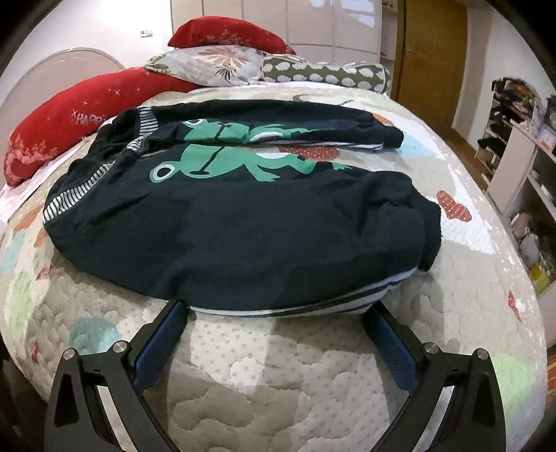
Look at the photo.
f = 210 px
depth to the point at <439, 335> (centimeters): 8
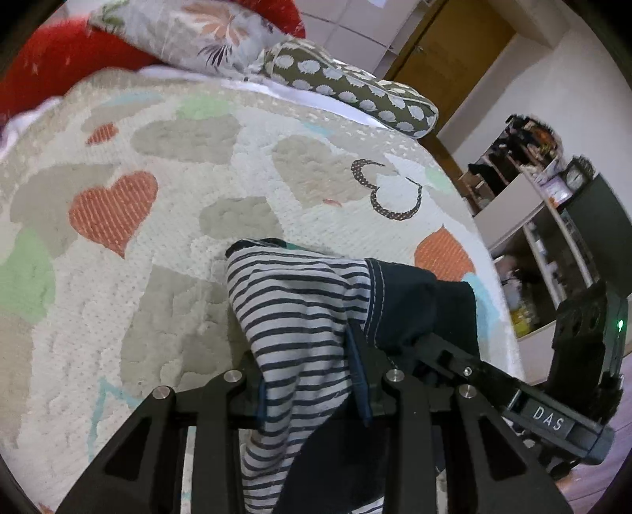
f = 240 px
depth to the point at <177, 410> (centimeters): 6
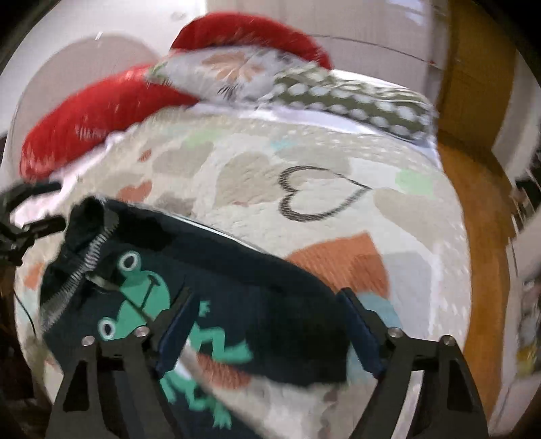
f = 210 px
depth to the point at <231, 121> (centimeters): 43
